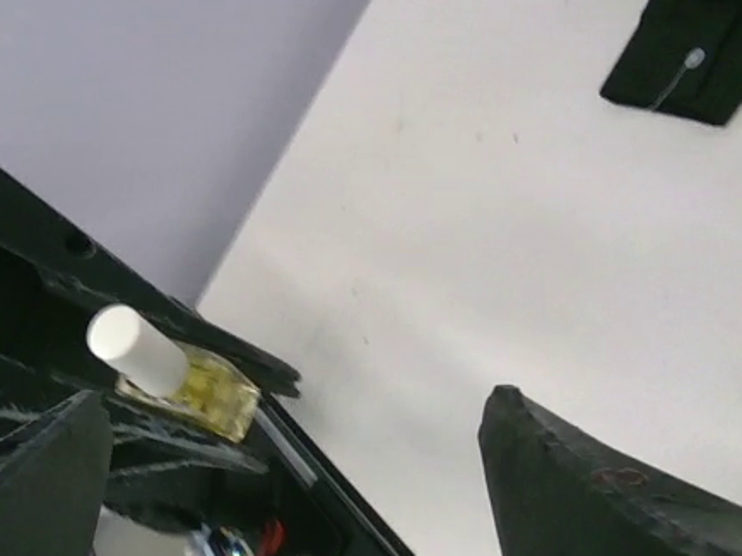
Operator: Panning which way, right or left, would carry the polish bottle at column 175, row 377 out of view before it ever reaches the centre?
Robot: right
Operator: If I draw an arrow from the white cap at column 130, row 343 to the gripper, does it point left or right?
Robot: right
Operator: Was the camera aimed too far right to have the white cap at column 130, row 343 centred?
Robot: yes
